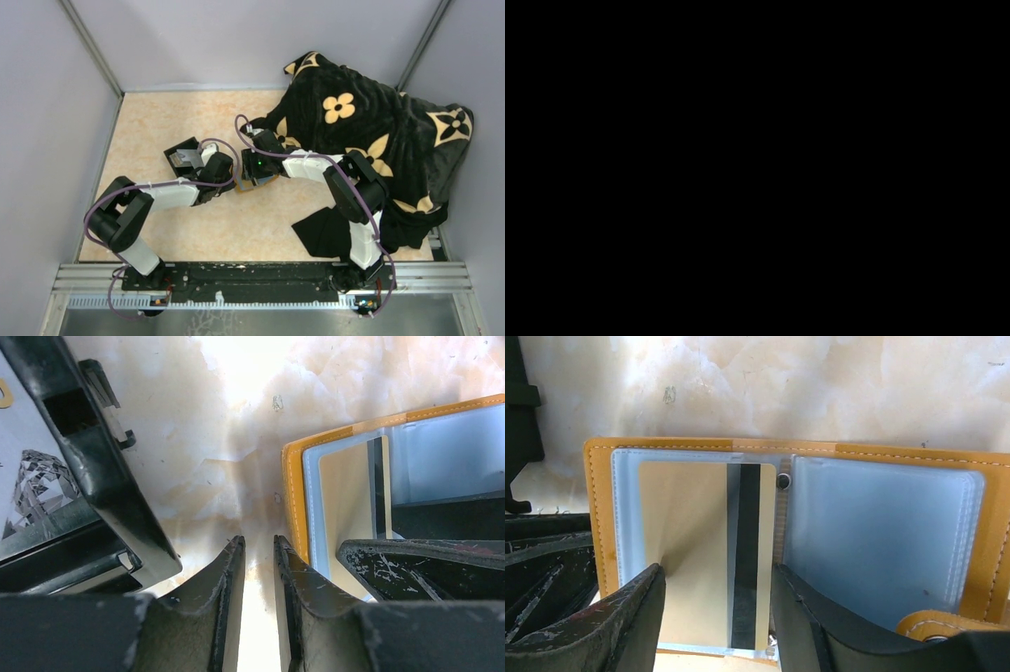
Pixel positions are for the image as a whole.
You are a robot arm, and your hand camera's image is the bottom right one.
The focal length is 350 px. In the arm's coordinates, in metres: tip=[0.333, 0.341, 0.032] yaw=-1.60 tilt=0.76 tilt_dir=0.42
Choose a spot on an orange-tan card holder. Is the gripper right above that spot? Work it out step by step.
Orange-tan card holder: at (1007, 528)
Where the gripper would land: (718, 569)
Error right in the image ≈ 0.099 m
Error up in the image ≈ 0.027 m
Image right, in the arm's axes = (cos(yaw), sin(yaw)) = (cos(-1.60), sin(-1.60)) = (-0.029, -1.000)
Image up, in the arm's axes = (-sin(yaw), cos(yaw)) = (1.000, -0.029)
Move = error right × image right + error up × image up = 0.099 × (-0.029, -1.000) + 0.027 × (1.000, -0.029) = (0.024, -0.100) m
New position = tip + move = (0.333, 0.341) + (0.024, -0.100) = (0.357, 0.241) m
Length of the move = √(0.024² + (-0.100)²) = 0.103 m
Lined up (within 0.02 m)? 0.103 ≥ 0.02, so no
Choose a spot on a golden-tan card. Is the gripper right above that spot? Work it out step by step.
Golden-tan card: at (691, 535)
Where the gripper would land: (718, 569)
Error right in the image ≈ -0.008 m
Error up in the image ≈ 0.016 m
Image right, in the arm's axes = (cos(yaw), sin(yaw)) = (cos(-1.60), sin(-1.60)) = (-0.029, -1.000)
Image up, in the arm's axes = (-sin(yaw), cos(yaw)) = (1.000, -0.029)
Move = error right × image right + error up × image up = -0.008 × (-0.029, -1.000) + 0.016 × (1.000, -0.029) = (0.016, 0.008) m
New position = tip + move = (0.333, 0.341) + (0.016, 0.008) = (0.349, 0.349) m
Length of the move = √(0.016² + 0.008²) = 0.018 m
Lined up (within 0.02 m)? 0.018 < 0.02, so yes
